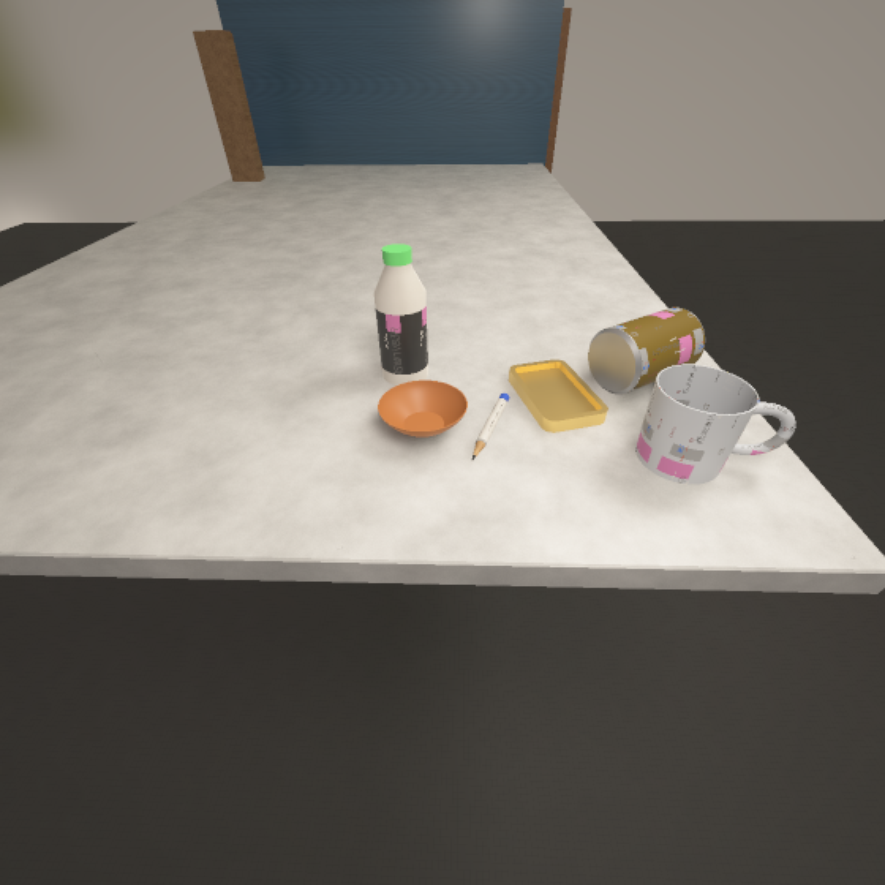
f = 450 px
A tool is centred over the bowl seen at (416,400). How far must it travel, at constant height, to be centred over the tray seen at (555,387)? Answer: ~15 cm
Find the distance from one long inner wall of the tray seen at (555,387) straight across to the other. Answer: ~6 cm
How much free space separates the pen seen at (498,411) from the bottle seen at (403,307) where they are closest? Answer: ~10 cm
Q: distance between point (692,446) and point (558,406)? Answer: ~14 cm
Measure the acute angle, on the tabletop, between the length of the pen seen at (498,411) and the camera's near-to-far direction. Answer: ~22 degrees
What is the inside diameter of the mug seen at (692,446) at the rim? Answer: ~8 cm
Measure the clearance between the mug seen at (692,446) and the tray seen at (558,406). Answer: ~4 cm
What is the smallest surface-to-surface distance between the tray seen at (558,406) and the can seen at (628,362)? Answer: ~2 cm
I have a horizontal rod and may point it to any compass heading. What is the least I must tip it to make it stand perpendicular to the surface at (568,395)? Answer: ~90 degrees
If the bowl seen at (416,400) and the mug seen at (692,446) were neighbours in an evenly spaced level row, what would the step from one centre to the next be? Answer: ~25 cm
